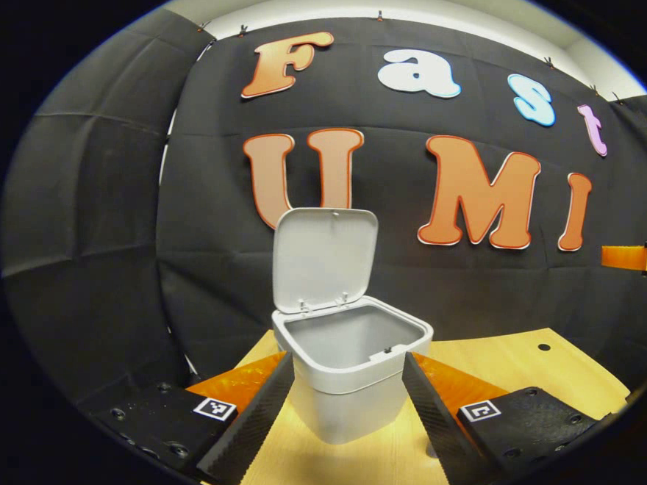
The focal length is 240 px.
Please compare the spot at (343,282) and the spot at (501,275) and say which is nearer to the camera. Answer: spot at (343,282)
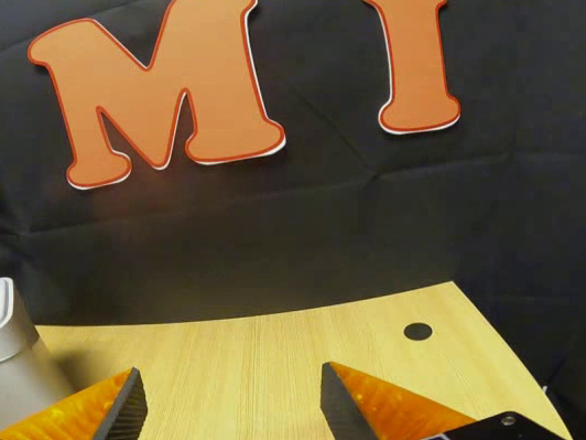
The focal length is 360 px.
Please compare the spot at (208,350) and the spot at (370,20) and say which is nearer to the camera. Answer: spot at (370,20)
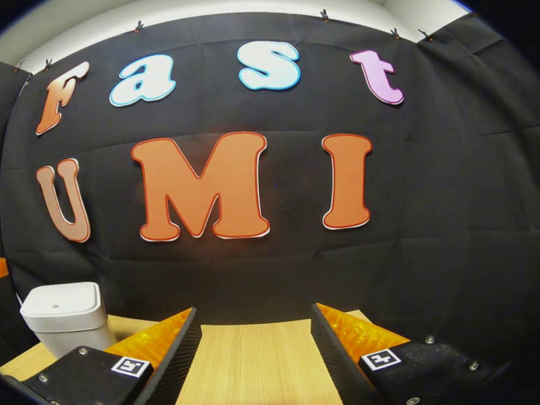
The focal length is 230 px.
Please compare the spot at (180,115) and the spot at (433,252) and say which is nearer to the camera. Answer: spot at (180,115)
